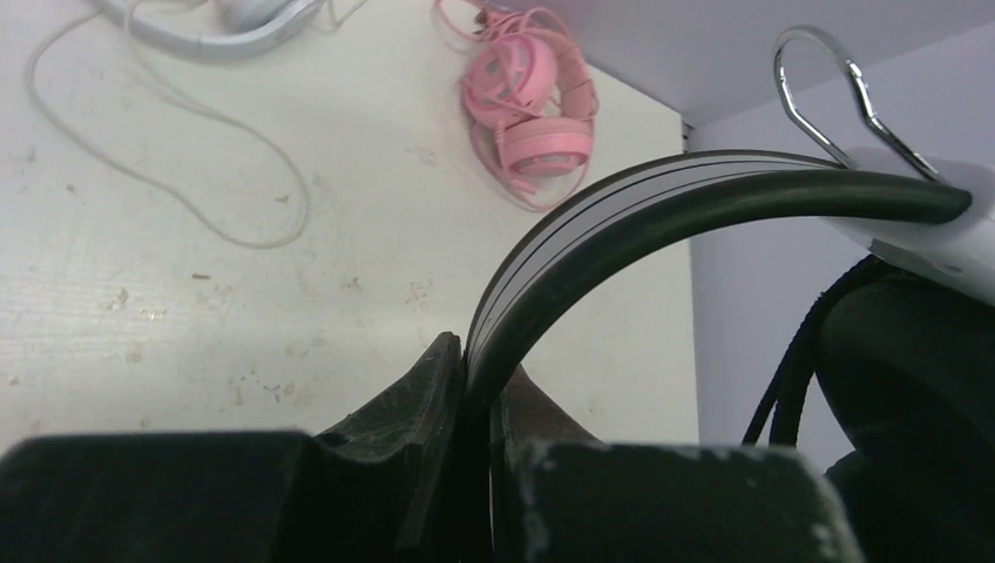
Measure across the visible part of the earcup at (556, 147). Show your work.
Physical size ≈ 9.5 cm
Edges: (503, 147), (591, 147)
Size in the image = 591 − 503 = 88 px
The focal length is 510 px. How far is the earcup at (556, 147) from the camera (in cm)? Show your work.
Depth = focal length × physical size ÷ size in the image = 510 × 9.5 ÷ 88 = 55.1 cm
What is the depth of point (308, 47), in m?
0.460
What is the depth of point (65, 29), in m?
0.349
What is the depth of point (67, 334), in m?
0.334
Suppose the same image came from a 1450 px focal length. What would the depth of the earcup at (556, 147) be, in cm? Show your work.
Depth = focal length × physical size ÷ size in the image = 1450 × 9.5 ÷ 88 = 156.5 cm
